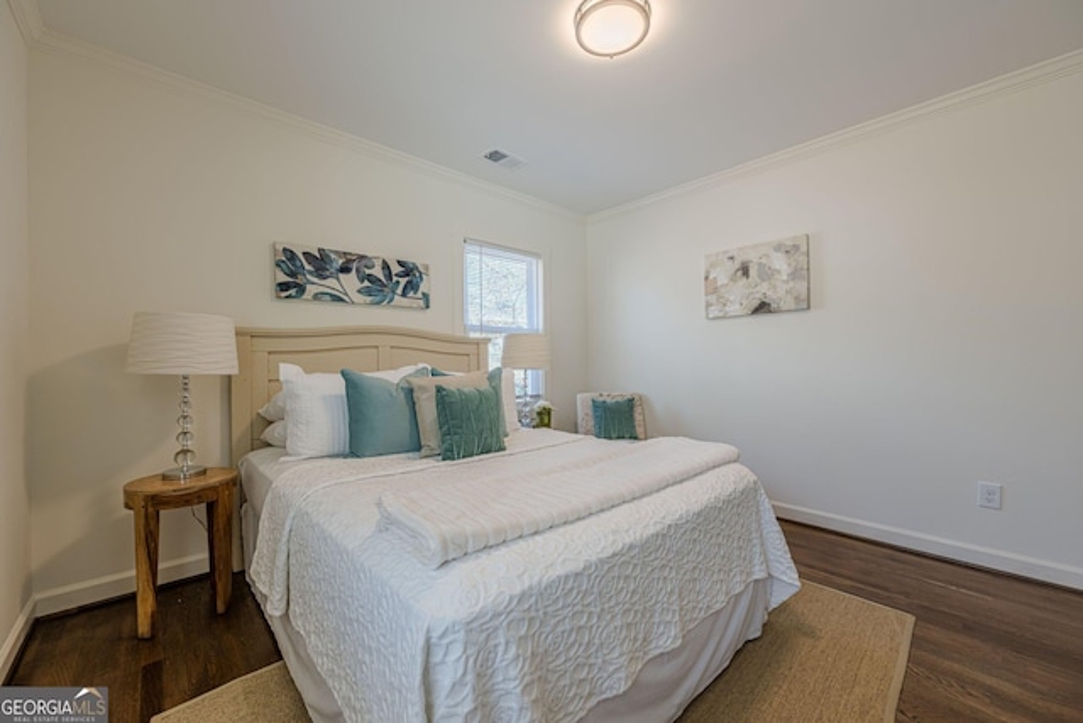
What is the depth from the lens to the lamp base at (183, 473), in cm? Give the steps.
Edge pixels: (163, 480), (203, 466)
Actual span parallel to the image plane ~ 18.6 cm
Span in the image = sqrt((203 - 163)**2 + (480 - 466)**2) = 42 px
Focal length ~ 440 px
Distance = focal length * actual span / span in the image = 440 * 18.6 / 42 = 194.9 cm
